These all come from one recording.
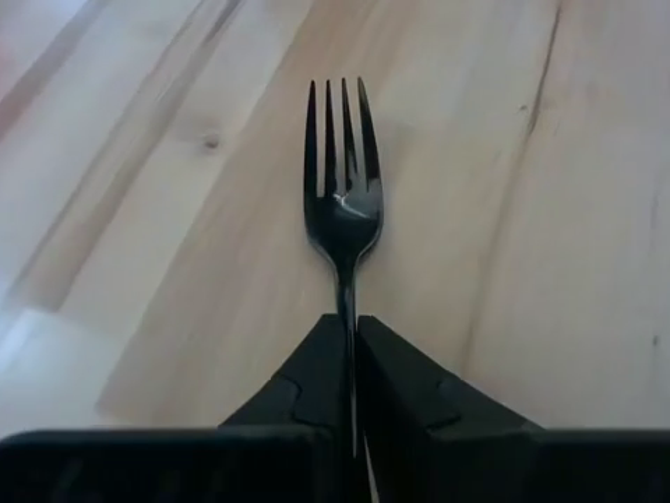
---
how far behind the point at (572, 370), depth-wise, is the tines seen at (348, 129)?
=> About 4 cm further away.
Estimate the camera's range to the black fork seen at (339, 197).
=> Depth: 13 cm.
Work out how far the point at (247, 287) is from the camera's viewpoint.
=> Maybe 13 cm.
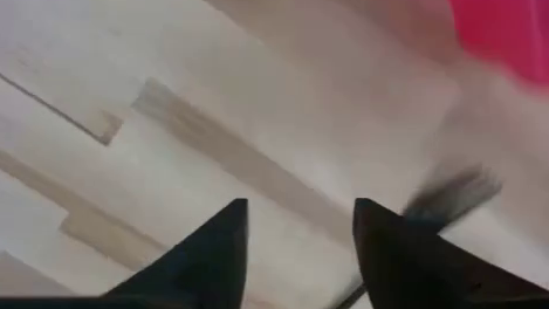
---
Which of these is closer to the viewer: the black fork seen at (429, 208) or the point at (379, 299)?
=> The point at (379, 299), it seems.
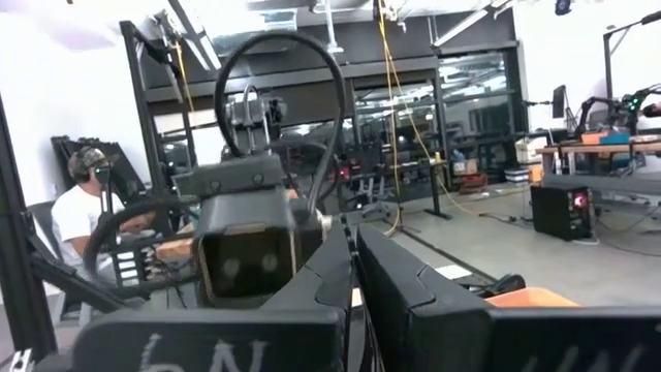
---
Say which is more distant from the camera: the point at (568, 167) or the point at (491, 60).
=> The more distant is the point at (491, 60).
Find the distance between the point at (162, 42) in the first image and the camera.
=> The point at (162, 42) in the first image sits about 20 cm away.
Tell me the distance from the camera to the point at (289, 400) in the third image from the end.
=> Maybe 6 cm.
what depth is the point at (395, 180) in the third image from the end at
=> That's 14 cm.
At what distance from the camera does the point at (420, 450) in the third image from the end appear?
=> Its depth is about 6 cm.
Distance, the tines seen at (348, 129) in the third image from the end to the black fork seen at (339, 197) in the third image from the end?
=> 3 cm or so.
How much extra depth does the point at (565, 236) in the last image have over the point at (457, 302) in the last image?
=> The point at (565, 236) in the last image is farther by 289 cm.
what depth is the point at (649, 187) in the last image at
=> It's 251 cm away.
